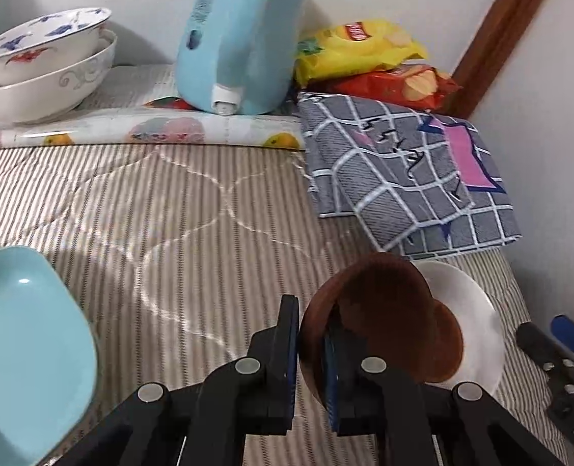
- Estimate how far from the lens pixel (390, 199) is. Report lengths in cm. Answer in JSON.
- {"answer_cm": 24.4}
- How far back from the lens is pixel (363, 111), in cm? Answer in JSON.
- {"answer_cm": 30.7}
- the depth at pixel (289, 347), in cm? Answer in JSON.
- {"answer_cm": 8.6}
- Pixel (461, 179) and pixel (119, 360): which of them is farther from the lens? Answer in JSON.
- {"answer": "pixel (461, 179)"}
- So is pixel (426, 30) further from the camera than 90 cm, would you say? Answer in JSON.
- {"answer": false}
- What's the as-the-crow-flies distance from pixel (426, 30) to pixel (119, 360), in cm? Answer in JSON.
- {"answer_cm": 61.1}
